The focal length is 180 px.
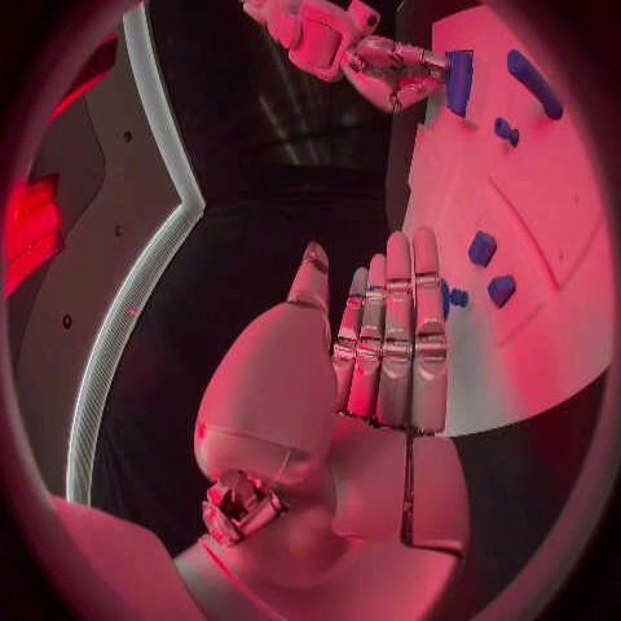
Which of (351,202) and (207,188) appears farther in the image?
(207,188)

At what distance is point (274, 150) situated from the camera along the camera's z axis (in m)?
1.09

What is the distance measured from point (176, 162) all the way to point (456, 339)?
2323 millimetres

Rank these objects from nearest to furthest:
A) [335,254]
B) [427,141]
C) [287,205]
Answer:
[427,141] → [335,254] → [287,205]

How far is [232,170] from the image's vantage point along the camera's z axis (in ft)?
4.23

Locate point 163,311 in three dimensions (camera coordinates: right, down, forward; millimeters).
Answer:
(-1091, 3, 1021)

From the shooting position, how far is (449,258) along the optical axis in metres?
0.18

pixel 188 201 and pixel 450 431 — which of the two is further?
pixel 188 201

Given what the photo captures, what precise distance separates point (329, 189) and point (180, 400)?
1.41m

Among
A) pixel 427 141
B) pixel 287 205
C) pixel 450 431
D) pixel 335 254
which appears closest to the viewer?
pixel 450 431

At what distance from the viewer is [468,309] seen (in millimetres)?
139

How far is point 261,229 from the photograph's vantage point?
1.13 metres

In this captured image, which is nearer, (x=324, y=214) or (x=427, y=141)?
(x=427, y=141)

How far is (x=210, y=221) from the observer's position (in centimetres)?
138.8

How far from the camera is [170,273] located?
119.6 cm

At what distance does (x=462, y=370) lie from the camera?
14.1 cm

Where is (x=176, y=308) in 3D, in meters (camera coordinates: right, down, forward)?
(-0.931, -0.011, 0.998)

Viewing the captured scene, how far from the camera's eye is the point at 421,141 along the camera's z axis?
23.1 centimetres

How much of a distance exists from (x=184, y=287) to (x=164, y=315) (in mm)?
218

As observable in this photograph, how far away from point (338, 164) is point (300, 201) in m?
0.34

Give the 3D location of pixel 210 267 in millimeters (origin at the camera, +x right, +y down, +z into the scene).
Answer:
(-708, -243, 1090)

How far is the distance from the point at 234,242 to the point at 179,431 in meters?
1.01

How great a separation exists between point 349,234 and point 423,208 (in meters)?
0.73
